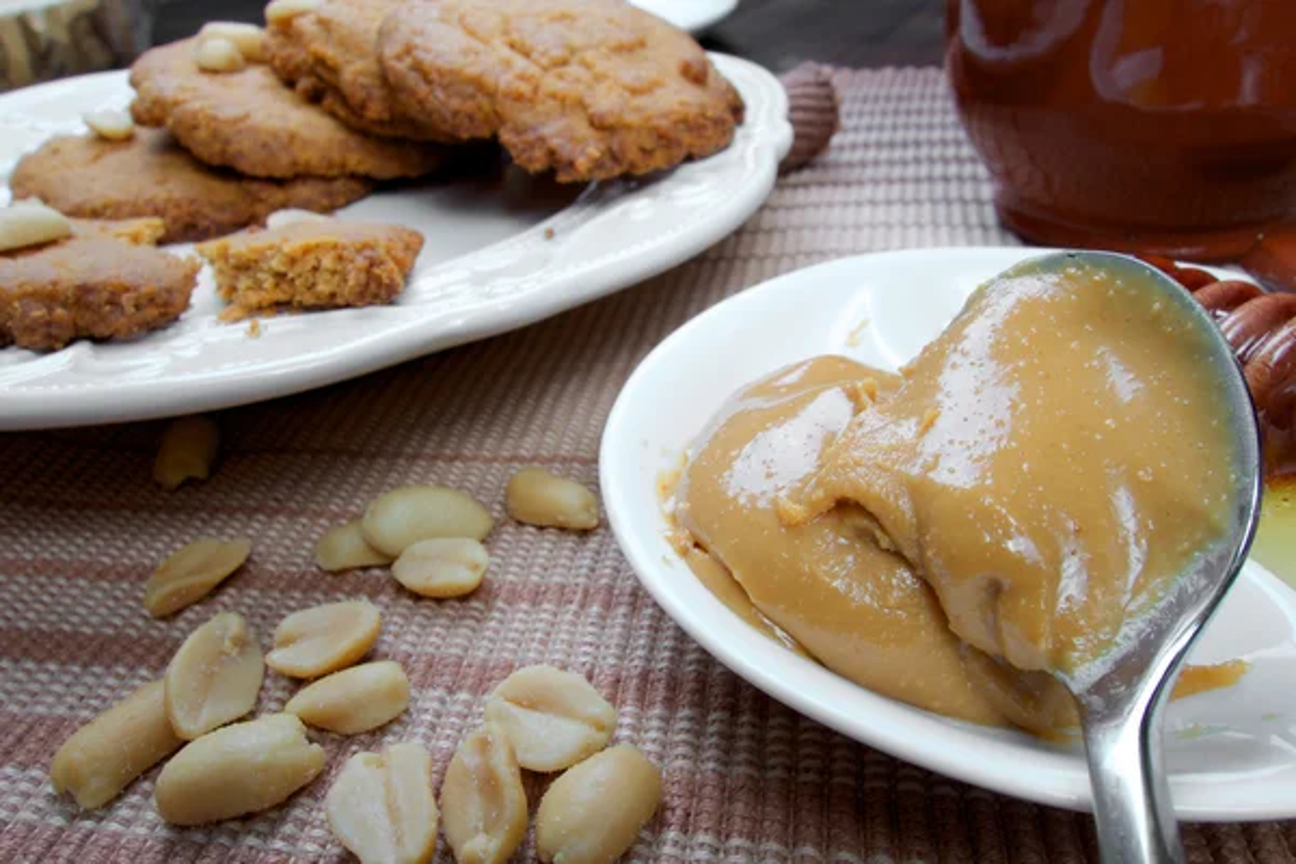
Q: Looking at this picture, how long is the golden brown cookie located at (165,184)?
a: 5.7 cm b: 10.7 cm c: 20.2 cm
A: a
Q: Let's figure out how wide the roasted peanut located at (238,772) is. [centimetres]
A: 0.9 cm
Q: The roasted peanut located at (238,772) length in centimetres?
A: 1.8 cm
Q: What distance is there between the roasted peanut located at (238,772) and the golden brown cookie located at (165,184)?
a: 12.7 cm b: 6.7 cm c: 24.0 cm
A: a
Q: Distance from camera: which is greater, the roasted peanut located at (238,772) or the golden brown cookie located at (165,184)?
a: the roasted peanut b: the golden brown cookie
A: b
